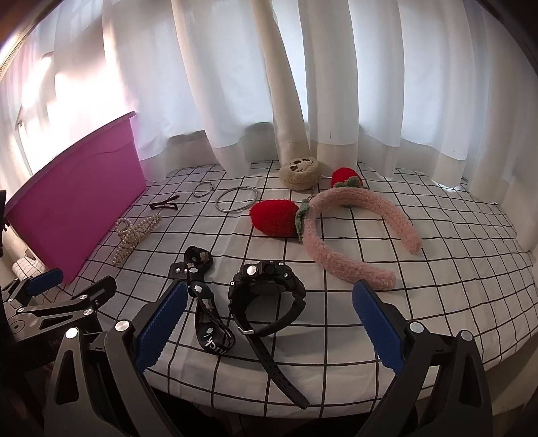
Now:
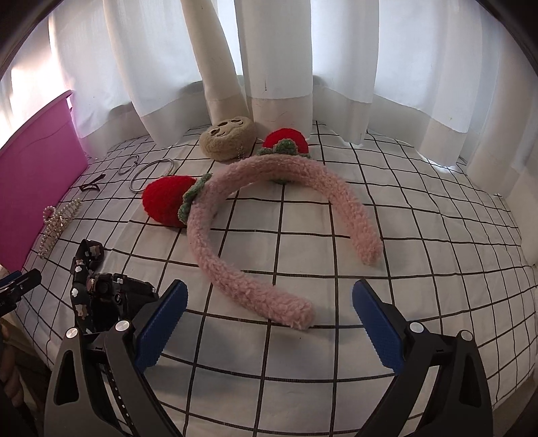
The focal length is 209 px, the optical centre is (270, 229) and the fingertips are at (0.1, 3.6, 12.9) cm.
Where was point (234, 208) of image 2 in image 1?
[323, 225]
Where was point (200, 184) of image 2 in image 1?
[306, 205]
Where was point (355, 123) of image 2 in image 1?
[389, 162]
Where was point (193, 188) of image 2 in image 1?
[303, 208]
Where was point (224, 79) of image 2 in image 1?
[297, 126]
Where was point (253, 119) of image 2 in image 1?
[316, 159]
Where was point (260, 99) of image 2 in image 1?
[325, 144]
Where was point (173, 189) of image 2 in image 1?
[285, 208]
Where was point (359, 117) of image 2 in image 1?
[392, 158]
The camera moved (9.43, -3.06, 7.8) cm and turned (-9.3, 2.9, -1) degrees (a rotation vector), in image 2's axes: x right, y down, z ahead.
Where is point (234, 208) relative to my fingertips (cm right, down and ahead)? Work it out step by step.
Match in image 1: (323, 225)
Lens distortion: small
Without the rotation = (323, 225) rotated by (9.3, -2.9, 1) degrees = (313, 192)
Shift in x = 313 - 234 = 79 px
Pixels from centre = 313 - 270 = 43 px
Depth = (focal length × move right - pixels from centre × move ahead) / shift = (209 × 9.43 - 43 × 7.8) / 79 = (1970.87 - 335.4) / 79 = 1635.47 / 79 = 20.7 cm
Right of the camera = (x - centre x) × depth / focal length = (234 - 270) × 20.7 / 209 = -3.6 cm
Down from the camera = (y - centre y) × depth / focal length = (208 - 229) × 20.7 / 209 = -2.1 cm
Offset = (right, down, depth) - fingertips = (-3.6, -2.1, 20.7) - (0.1, 3.6, 12.9) = (-3.7, -5.7, 7.8) cm
Between the fingers? no
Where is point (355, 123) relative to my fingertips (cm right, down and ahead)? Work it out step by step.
Match in image 1: (389, 162)
Lens distortion: too large to triangulate
Estimated depth ≈ 24.2 cm
Right of the camera ≈ 11.8 cm
Down from the camera ≈ -14.6 cm
Offset = (right, down, depth) - fingertips = (11.8, -14.6, 24.2) - (0.1, 3.6, 12.9) = (11.7, -18.2, 11.3) cm
Between the fingers? no
